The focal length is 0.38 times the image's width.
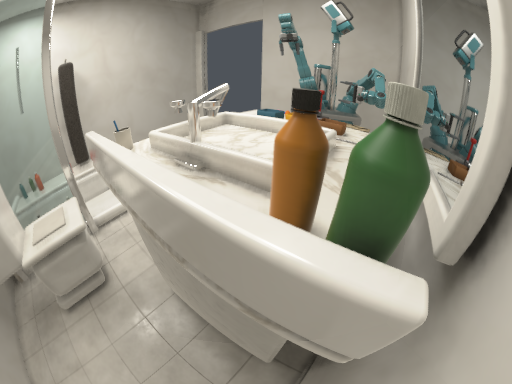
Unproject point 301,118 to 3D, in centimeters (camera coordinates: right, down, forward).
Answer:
(4.8, -7.8, 19.0)

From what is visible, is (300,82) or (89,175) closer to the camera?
(300,82)

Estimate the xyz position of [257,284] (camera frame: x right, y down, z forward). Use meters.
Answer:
(0.001, 0.073, 0.142)

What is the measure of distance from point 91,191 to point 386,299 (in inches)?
97.59

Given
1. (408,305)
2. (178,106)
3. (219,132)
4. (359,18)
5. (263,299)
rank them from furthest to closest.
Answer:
(359,18) → (219,132) → (178,106) → (263,299) → (408,305)

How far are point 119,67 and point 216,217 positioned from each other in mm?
2846

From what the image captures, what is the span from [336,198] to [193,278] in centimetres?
44.4

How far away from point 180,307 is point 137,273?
434mm

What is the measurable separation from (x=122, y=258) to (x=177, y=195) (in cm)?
149.3

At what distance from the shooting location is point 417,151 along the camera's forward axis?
0.101m

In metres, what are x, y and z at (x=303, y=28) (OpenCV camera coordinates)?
(0.546, -1.879, 1.615)

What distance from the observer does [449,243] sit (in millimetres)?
130

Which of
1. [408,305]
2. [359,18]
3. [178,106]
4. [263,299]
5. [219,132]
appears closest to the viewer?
[408,305]

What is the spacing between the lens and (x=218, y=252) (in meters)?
0.154

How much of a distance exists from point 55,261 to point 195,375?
0.980 meters

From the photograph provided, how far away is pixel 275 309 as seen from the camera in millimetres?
146

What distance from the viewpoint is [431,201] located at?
0.205m

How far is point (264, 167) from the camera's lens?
35.9 centimetres

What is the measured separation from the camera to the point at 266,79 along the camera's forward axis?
221.7 cm

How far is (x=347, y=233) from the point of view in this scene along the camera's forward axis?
0.492 feet

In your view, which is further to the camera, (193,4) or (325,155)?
(193,4)

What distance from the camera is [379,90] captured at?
75.3 centimetres

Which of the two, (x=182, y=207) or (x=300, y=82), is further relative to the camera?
(x=300, y=82)
